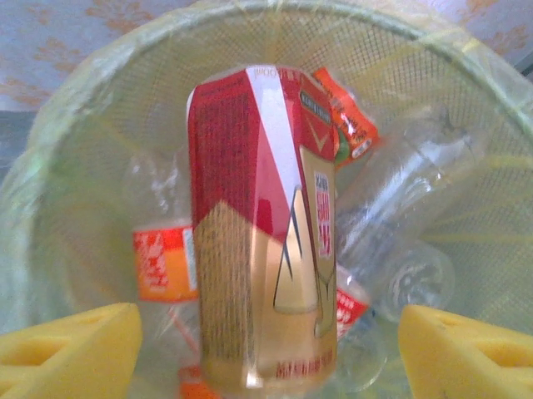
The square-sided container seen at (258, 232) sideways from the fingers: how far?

left 0.5 cm

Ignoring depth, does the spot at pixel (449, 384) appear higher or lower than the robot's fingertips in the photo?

lower

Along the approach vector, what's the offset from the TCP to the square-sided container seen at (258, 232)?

about 4.3 cm

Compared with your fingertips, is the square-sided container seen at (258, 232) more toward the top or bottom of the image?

top

